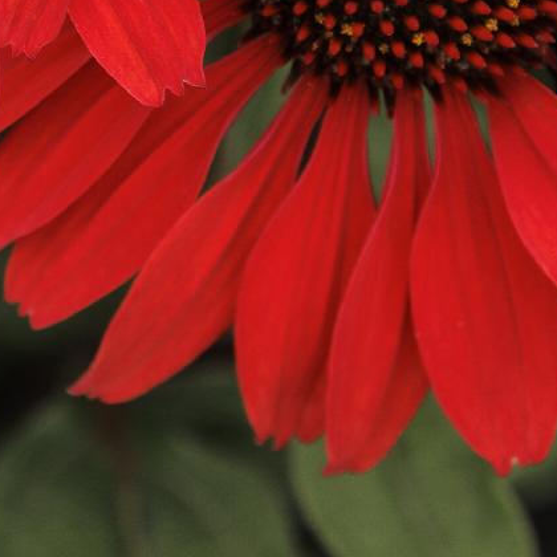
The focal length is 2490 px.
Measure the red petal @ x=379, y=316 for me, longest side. 3.9cm
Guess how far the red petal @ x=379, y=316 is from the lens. 25.7cm
